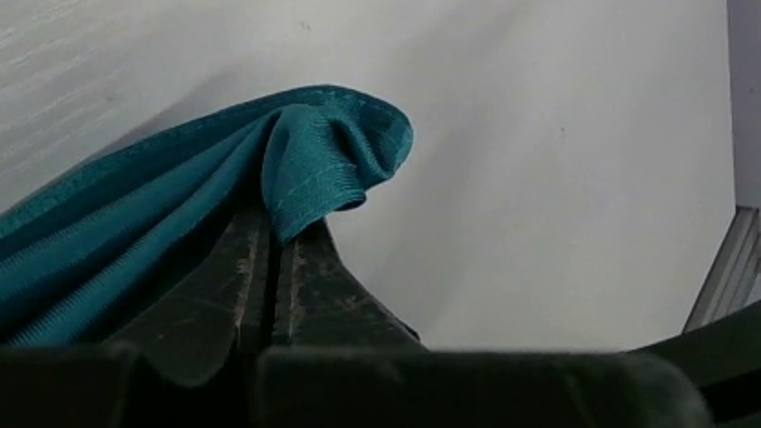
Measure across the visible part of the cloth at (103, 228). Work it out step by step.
Real span: about 2.8 cm
Endpoints: (75, 169), (134, 292)
Apparent span = sqrt((134 - 75)^2 + (292 - 169)^2) = 136 px
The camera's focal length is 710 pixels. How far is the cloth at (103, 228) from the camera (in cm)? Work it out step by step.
Depth = focal length * real span / apparent span = 710 * 2.8 / 136 = 14.6 cm
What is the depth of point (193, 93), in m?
0.17
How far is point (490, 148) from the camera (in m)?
0.28
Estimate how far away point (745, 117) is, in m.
0.60
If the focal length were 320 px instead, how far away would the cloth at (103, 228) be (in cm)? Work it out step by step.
Depth = focal length * real span / apparent span = 320 * 2.8 / 136 = 6.6 cm
